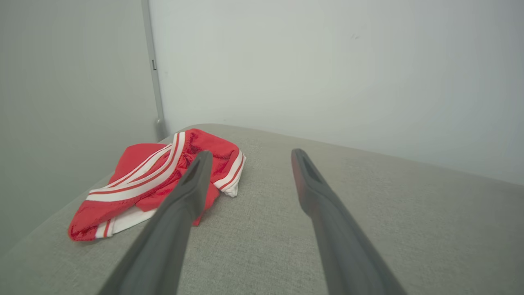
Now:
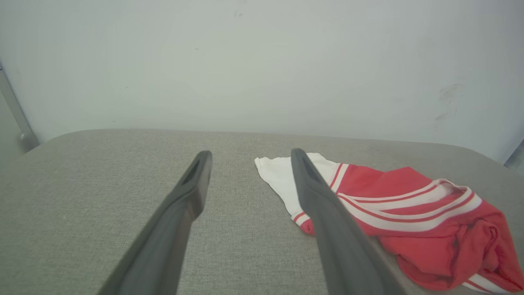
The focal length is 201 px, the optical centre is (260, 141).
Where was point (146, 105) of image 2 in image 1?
[254, 109]
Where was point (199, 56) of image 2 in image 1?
[310, 72]
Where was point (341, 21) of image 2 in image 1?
[463, 47]
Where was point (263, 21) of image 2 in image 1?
[378, 44]
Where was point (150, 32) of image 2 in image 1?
[273, 50]
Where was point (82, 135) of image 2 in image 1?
[214, 126]
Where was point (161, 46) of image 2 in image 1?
[279, 62]
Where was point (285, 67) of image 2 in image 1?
[392, 89]
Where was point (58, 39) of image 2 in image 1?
[202, 50]
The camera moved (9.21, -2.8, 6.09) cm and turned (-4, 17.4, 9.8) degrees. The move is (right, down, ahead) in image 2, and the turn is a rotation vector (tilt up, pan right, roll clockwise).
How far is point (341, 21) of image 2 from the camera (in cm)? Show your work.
Same point in image 1: (463, 47)
Lens distortion: too large to triangulate
Depth ≈ 53.0 cm
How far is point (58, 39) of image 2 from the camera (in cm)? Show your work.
Same point in image 1: (202, 50)
Lens distortion: too large to triangulate
Depth ≈ 49.2 cm
